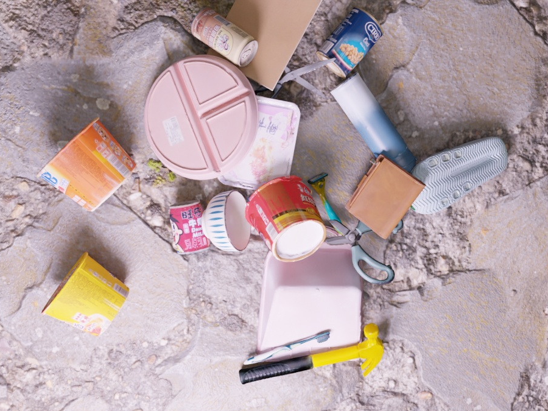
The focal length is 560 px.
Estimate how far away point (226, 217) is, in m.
1.030
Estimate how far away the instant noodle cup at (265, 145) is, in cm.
106.7
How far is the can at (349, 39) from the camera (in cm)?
104.6
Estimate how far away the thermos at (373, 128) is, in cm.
108.0
